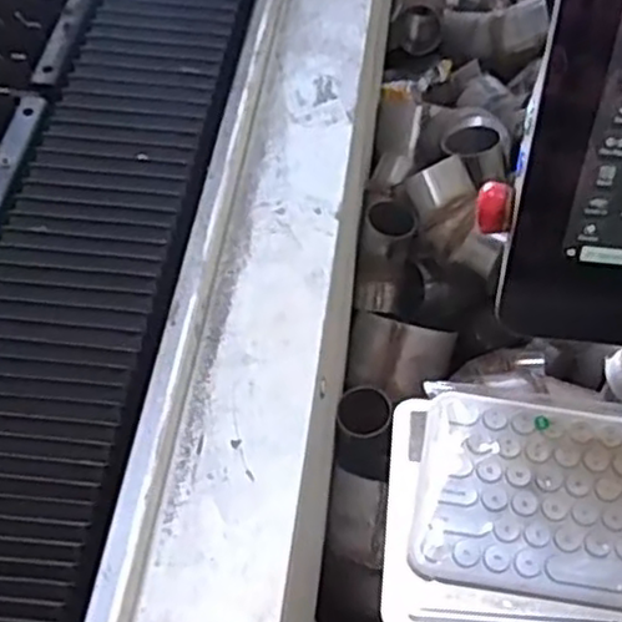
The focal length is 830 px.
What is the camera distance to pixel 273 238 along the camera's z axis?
1154 millimetres

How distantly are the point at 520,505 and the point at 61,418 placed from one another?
0.611 metres

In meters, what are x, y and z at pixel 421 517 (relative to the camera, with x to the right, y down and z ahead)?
(0.069, 0.130, 0.500)

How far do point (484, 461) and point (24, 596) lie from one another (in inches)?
20.49

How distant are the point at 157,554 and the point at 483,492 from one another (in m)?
0.461

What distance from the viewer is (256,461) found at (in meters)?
0.924

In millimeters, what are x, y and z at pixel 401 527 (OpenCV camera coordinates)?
(57, 136, 501)

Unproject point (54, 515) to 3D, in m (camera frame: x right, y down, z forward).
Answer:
(-0.264, 0.214, 0.854)

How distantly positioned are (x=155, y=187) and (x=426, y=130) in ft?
3.495

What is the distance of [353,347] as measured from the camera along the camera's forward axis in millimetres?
1715

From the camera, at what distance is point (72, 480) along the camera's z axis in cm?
88.7

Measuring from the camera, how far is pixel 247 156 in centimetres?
127.7

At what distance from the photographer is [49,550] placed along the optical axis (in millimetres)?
829

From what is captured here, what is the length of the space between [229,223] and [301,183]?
12.4cm

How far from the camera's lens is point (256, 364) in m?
1.016

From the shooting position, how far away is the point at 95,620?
2.739ft

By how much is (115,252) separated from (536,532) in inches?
30.11

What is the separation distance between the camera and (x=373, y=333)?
5.485 feet
